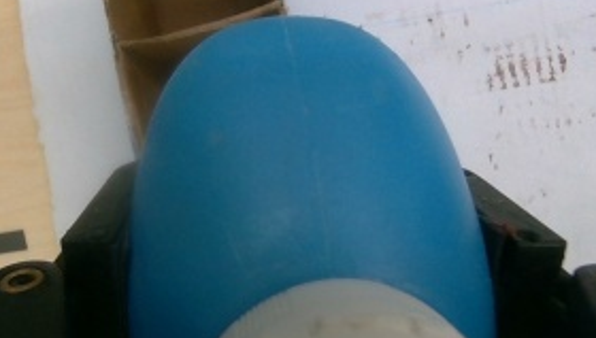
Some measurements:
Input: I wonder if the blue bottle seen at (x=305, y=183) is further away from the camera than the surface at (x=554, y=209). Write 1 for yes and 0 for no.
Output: 0
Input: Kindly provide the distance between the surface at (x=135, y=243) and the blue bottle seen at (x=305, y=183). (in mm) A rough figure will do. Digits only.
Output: 31
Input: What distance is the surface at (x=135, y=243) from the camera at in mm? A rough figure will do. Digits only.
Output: 77
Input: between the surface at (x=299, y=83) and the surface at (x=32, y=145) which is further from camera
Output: surface at (x=32, y=145)
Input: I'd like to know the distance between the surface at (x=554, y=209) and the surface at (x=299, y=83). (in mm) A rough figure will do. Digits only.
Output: 445
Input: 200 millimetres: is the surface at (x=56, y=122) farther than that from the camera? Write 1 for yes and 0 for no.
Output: 1
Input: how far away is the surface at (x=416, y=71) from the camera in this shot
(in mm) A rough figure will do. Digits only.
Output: 430
